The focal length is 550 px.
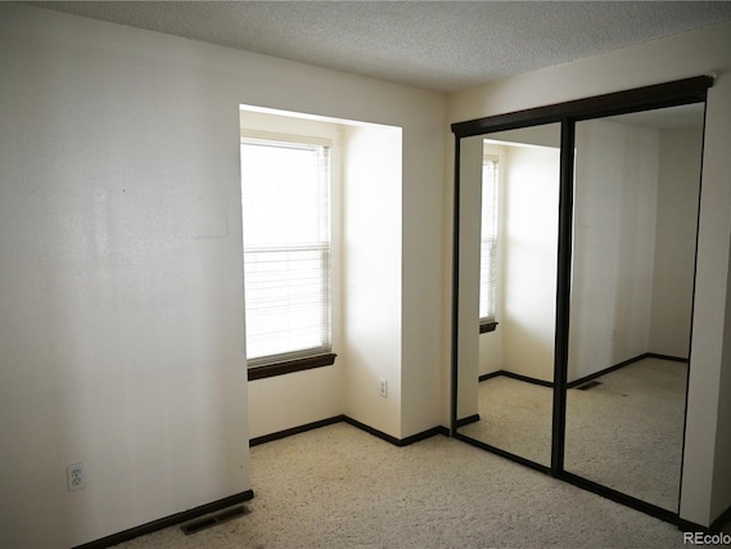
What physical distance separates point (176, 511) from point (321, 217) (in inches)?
81.0

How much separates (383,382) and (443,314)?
63 cm

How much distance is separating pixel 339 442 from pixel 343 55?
8.02 feet

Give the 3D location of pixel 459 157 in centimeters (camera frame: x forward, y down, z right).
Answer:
(366, -78, 63)

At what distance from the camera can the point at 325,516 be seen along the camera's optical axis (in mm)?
2811

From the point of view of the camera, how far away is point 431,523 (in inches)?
108

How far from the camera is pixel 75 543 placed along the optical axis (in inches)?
96.1

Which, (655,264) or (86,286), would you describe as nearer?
(86,286)

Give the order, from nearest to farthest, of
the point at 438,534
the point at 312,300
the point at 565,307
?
the point at 438,534
the point at 565,307
the point at 312,300

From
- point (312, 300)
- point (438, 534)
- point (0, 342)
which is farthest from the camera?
point (312, 300)

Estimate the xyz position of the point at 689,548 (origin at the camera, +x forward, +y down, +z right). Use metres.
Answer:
(2.51, 1.25, 1.47)

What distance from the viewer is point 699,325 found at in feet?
8.49

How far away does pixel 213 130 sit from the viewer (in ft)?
8.90

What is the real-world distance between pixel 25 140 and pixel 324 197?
78.3 inches

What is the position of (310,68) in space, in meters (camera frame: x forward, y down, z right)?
(3.02, -1.14, -0.31)

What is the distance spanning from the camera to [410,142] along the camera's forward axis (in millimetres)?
3523

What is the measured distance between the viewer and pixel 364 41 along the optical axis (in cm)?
260

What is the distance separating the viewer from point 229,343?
2851 mm

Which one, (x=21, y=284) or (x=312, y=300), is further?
(x=312, y=300)

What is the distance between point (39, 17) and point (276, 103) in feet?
3.67

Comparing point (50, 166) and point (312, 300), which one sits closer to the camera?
point (50, 166)

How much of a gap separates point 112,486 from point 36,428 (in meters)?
0.46

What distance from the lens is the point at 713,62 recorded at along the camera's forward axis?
97.3 inches
